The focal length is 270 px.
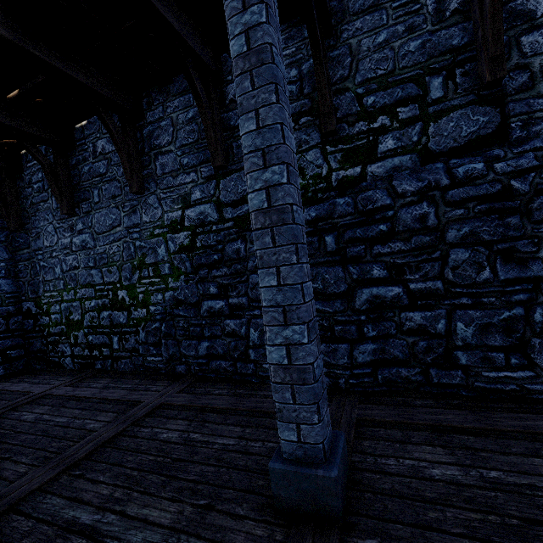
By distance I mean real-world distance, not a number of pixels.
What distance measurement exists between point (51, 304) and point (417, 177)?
29.4 ft

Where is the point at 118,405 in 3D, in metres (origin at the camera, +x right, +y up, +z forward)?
(-2.53, -2.23, 4.49)

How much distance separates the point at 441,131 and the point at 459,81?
26.2 inches

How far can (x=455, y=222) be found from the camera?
3.43 meters

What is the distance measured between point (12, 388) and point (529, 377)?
30.5 feet

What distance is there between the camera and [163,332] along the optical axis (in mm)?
5770

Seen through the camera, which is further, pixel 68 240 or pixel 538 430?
pixel 68 240

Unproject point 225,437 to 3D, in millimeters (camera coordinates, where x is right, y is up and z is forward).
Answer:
(-550, -1971, 3227)

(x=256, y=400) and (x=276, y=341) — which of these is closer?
(x=276, y=341)

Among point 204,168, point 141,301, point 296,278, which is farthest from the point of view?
point 141,301

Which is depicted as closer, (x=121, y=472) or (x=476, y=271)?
(x=121, y=472)

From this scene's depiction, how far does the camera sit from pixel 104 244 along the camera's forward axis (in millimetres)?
6422

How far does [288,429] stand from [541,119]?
4631 mm

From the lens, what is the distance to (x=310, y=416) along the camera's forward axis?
206 cm

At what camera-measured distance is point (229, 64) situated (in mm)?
4980

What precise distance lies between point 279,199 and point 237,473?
2579mm

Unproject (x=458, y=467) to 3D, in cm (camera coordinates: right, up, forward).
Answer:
(161, -169, 234)

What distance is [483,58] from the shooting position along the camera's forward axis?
3373mm

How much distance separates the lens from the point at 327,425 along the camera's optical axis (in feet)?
7.28

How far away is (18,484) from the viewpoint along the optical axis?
283cm

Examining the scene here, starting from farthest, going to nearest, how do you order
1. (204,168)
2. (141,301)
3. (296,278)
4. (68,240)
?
(68,240) > (141,301) > (204,168) > (296,278)

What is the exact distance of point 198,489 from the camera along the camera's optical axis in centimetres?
247

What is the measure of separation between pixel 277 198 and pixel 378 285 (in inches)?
94.4
